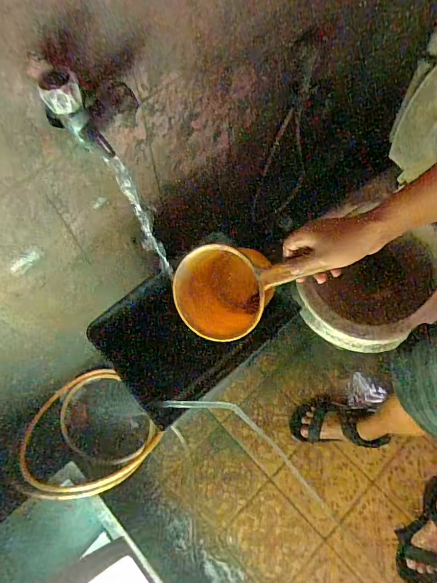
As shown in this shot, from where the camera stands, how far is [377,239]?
47.4 centimetres

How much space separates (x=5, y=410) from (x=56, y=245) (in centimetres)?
54.6

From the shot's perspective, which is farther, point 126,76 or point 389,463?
point 389,463

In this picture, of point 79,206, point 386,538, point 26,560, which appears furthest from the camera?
point 386,538

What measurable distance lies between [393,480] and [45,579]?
0.877 metres

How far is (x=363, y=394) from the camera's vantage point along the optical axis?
115.5 centimetres

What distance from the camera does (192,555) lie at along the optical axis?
3.432ft

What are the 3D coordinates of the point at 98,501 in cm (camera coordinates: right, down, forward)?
(-28.1, 49.0, 95.9)

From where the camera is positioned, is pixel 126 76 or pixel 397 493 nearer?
pixel 126 76

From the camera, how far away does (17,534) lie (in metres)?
0.932

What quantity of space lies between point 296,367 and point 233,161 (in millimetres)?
619

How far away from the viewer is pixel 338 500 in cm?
107.5

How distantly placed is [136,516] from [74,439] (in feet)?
0.844

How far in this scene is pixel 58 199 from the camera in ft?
2.128

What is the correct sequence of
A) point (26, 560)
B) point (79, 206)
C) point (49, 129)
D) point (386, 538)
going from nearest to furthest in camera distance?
point (49, 129), point (79, 206), point (26, 560), point (386, 538)

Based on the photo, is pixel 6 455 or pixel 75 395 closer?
pixel 6 455

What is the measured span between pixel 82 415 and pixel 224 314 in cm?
66.5

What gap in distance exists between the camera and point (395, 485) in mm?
1081

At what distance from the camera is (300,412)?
3.808ft

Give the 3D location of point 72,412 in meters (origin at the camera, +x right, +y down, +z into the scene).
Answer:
(-0.398, 0.331, 1.120)

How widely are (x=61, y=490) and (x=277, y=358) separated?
0.644 meters

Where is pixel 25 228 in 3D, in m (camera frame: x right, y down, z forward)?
(-0.302, -0.099, 0.643)

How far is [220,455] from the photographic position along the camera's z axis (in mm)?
1098
